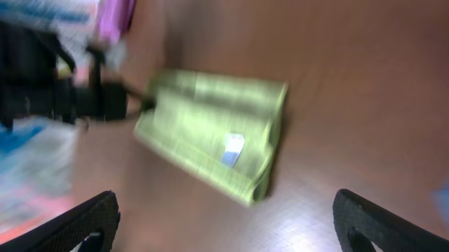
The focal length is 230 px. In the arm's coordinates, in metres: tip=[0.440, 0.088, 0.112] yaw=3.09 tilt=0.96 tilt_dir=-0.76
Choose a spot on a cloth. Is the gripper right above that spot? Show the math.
Cloth: at (215, 108)
Spot straight below the gripper: (335, 185)
Gap right in the picture ≈ -0.140 m
Gap up in the picture ≈ 0.081 m
Picture right, in the arm's axes = (cos(yaw), sin(yaw)) = (cos(3.09), sin(3.09)) = (-0.999, 0.052)
Picture up, in the arm's axes = (-sin(yaw), cos(yaw)) = (-0.052, -0.999)
Move = gap right × picture right + gap up × picture up = -0.140 × (-0.999, 0.052) + 0.081 × (-0.052, -0.999) = (0.136, -0.088) m
Goal = tip + move = (0.440, 0.088) + (0.136, -0.088) = (0.576, 0.000) m
Length of the move = √(0.136² + (-0.088)²) = 0.162 m
Lined up (within 0.02 m)? 0.162 ≥ 0.02, so no
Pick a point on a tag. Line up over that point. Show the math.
Tag: at (236, 140)
Spot straight below the gripper: (335, 185)
Gap right in the picture ≈ -0.106 m
Gap up in the picture ≈ 0.040 m
Picture right, in the arm's axes = (cos(yaw), sin(yaw)) = (cos(3.09), sin(3.09)) = (-0.999, 0.052)
Picture up, in the arm's axes = (-sin(yaw), cos(yaw)) = (-0.052, -0.999)
Move = gap right × picture right + gap up × picture up = -0.106 × (-0.999, 0.052) + 0.040 × (-0.052, -0.999) = (0.104, -0.045) m
Goal = tip + move = (0.440, 0.088) + (0.104, -0.045) = (0.544, 0.043) m
Length of the move = √(0.104² + (-0.045)²) = 0.113 m
Lined up already (within 0.02 m)? 0.113 ≥ 0.02, so no
